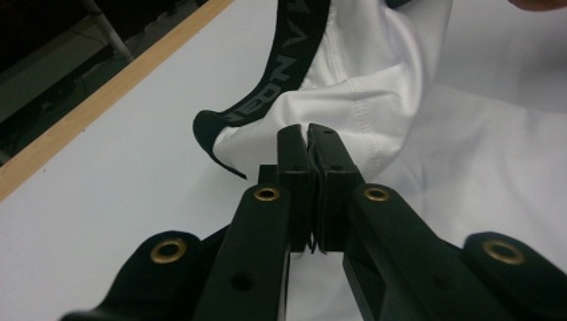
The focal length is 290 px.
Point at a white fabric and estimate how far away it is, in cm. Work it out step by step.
Location: (359, 95)
Edge pixels: (313, 61), (404, 139)
Apparent size = √((404 - 313)² + (139 - 61)²) = 120 px
Real size ≈ 5.2 cm
Distance = focal length · real size / apparent size = 290 · 5.2 / 120 = 12.6 cm
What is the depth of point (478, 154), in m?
0.193
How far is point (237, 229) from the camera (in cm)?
6.2
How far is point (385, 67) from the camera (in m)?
0.123
